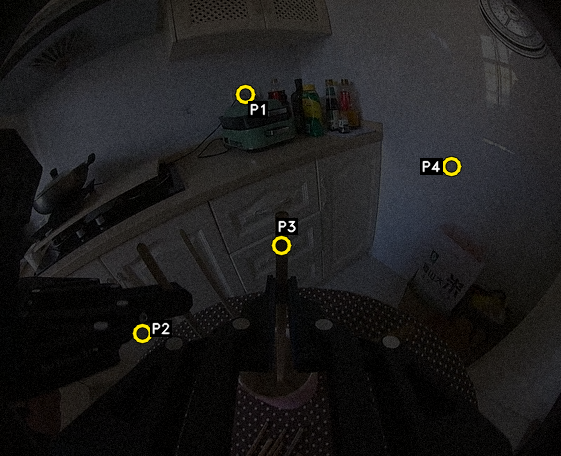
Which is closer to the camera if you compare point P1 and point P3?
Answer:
The nearer one is point P3.
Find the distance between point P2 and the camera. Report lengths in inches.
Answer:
It's 26.7 inches away.
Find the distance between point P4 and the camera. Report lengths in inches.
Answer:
The depth is 24.1 inches.
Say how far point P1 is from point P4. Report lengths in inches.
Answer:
Straight line: 41.0 inches.
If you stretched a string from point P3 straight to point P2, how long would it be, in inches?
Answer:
Roughly 35.5 inches in a straight line.
